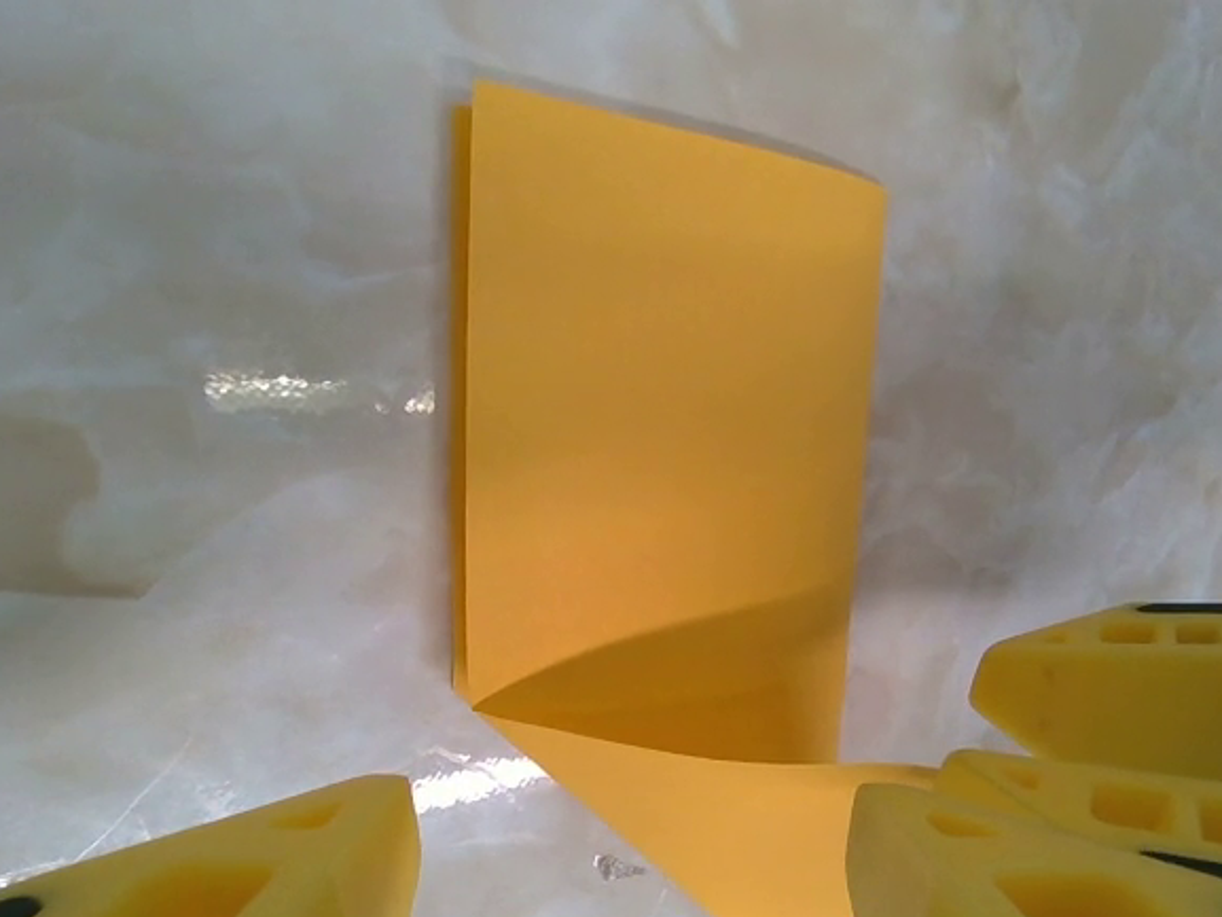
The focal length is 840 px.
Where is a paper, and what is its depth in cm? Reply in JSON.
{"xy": [668, 286], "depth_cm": 15.1}
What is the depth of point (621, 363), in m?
0.149
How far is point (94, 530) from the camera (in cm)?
11.1
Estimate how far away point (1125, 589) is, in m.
0.261
